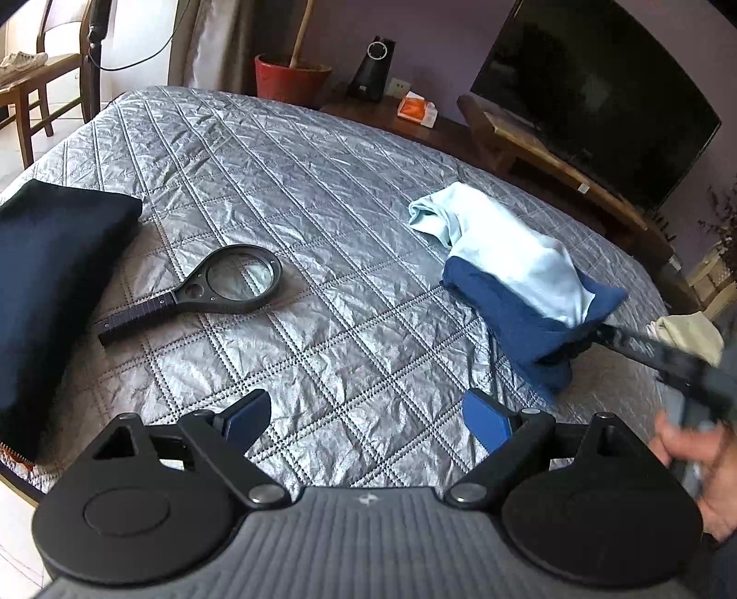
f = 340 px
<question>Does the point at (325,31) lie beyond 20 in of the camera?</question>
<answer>Yes</answer>
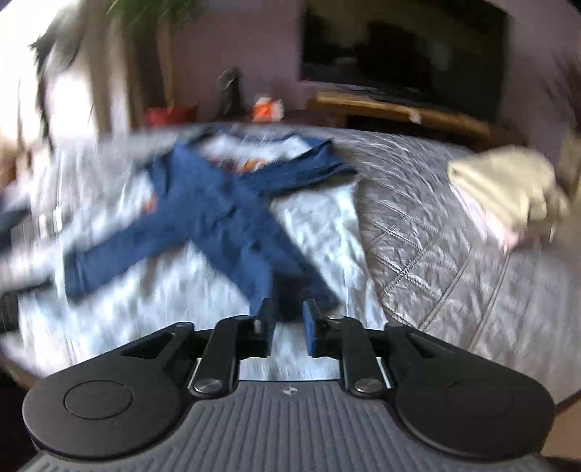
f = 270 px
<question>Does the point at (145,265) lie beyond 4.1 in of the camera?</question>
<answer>Yes</answer>
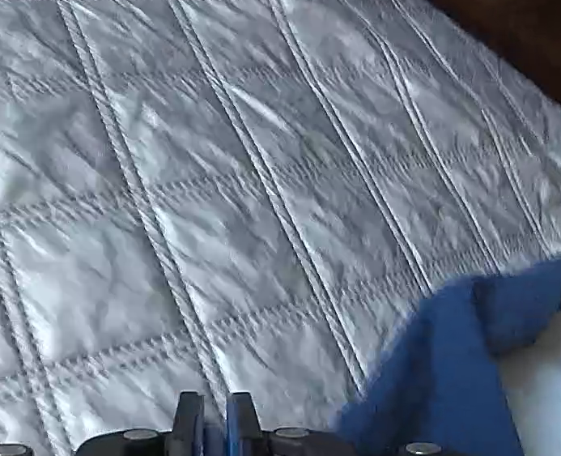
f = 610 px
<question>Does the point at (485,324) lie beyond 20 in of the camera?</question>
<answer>No</answer>
